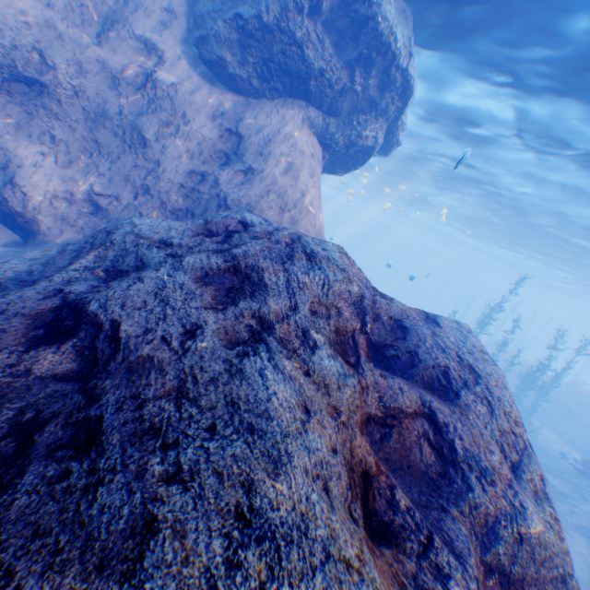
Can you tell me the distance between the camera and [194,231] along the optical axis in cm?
503

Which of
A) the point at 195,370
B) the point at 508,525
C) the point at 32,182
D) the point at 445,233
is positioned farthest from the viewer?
the point at 445,233

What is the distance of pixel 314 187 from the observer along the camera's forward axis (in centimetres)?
879

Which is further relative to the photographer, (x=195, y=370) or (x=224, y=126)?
(x=224, y=126)

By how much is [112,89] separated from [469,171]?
18842mm

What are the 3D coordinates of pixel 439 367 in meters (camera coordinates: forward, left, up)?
(4.21, -2.06, -1.03)

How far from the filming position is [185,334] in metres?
2.95

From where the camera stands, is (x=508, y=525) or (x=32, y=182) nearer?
(x=508, y=525)

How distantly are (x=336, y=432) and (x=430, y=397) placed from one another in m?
1.82

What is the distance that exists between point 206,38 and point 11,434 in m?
9.52

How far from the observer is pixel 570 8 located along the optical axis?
6875 mm

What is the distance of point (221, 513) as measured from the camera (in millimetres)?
1522

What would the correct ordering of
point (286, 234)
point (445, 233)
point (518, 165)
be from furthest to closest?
point (445, 233) > point (518, 165) > point (286, 234)

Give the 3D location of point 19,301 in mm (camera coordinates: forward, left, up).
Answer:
(3482, 3248, -82)

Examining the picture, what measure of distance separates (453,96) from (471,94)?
81 centimetres

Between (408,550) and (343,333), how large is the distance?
208cm

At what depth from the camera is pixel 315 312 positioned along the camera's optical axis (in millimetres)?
3551

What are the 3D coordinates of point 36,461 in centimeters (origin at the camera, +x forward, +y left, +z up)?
(190, 166, -107)

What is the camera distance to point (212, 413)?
2.20 meters

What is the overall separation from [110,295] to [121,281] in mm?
413

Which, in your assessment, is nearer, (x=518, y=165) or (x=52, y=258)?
(x=52, y=258)

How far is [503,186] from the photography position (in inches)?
707

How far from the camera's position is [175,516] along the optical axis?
1462mm
